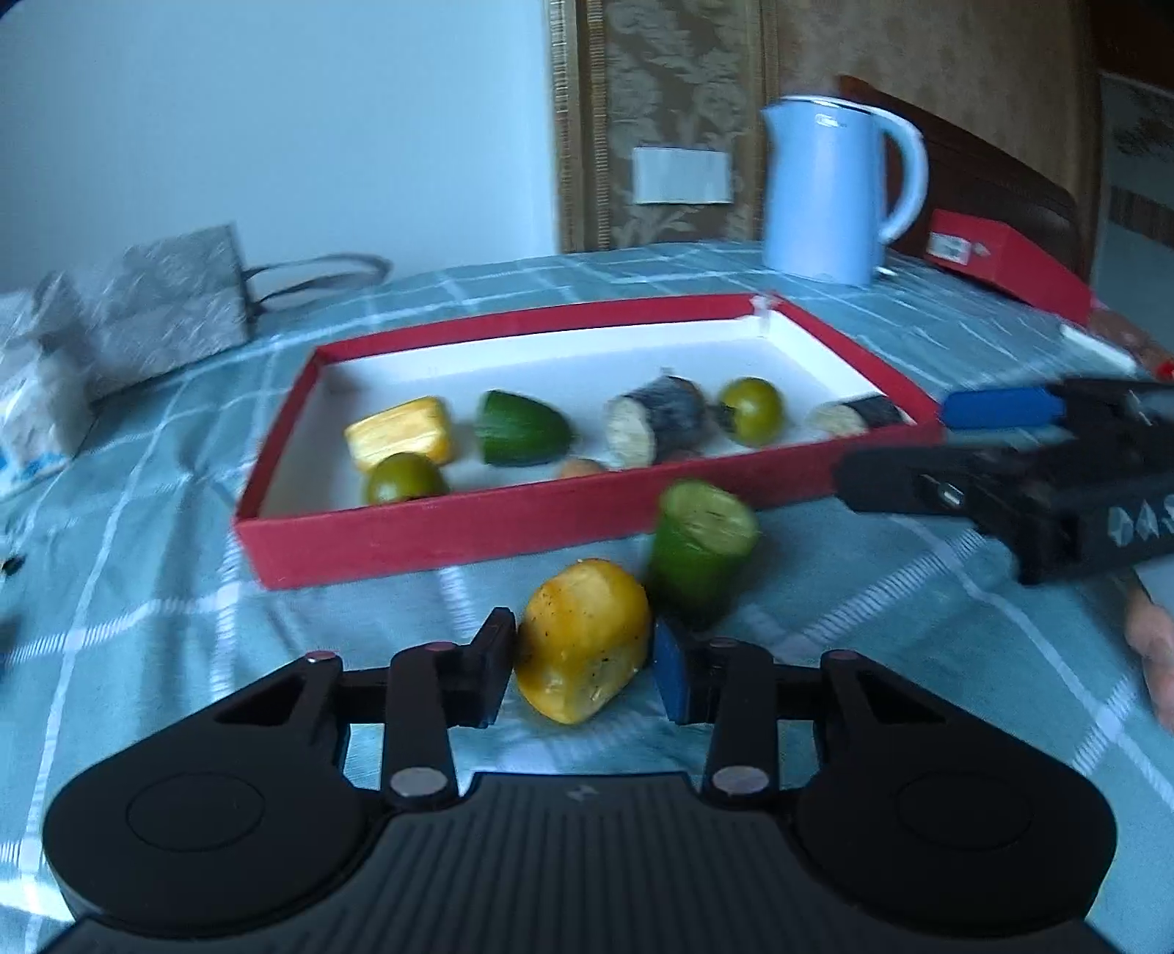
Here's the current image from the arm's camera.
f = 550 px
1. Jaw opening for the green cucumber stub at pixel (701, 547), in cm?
2.8 cm
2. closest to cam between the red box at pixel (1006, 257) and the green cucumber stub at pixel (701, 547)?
The green cucumber stub
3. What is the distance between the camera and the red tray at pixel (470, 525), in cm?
18.4 cm
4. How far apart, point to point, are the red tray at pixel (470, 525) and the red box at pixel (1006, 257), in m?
0.833 m
